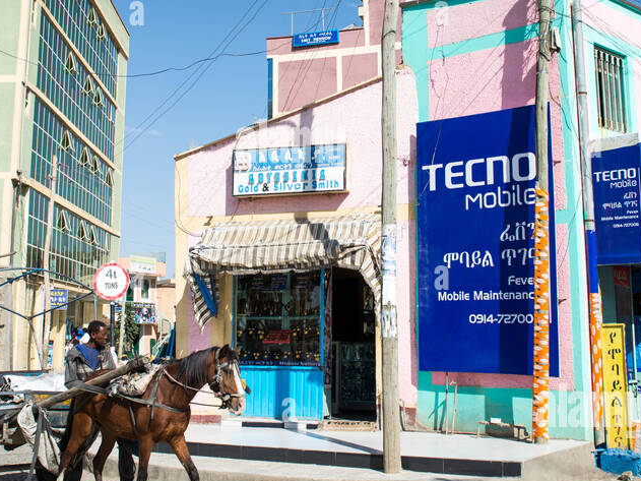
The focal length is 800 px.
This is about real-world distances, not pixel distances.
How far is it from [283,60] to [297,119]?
24.6 metres

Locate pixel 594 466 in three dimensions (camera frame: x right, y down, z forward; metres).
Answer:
(4.00, 3.28, 12.02)

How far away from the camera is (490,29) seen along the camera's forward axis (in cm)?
1378

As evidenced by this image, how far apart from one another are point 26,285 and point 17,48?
10.1 metres

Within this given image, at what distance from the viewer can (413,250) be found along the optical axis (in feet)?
46.7

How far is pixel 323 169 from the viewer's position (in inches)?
580

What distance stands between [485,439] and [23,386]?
6939 millimetres

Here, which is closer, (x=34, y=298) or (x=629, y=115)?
(x=629, y=115)

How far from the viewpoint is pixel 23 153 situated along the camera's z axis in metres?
33.3

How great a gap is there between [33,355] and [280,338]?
23.6 m

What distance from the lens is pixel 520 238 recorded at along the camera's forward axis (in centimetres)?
1313

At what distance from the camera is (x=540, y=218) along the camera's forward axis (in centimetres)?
1255

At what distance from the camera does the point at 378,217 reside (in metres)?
14.1

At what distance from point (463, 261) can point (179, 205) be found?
596cm

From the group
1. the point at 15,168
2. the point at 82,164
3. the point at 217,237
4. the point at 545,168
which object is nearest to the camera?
the point at 545,168

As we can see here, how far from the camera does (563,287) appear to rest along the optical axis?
1278 centimetres

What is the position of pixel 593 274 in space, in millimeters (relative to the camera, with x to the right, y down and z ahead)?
(4321, 515, 12837)

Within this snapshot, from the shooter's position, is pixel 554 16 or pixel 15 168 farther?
pixel 15 168

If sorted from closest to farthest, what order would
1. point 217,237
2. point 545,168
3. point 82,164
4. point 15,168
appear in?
point 545,168
point 217,237
point 15,168
point 82,164

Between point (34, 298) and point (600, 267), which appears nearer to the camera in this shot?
point (600, 267)

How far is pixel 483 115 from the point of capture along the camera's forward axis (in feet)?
44.4

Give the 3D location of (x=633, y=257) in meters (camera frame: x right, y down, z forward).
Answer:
(4.88, 0.25, 12.67)

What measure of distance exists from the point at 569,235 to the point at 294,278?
5051 millimetres
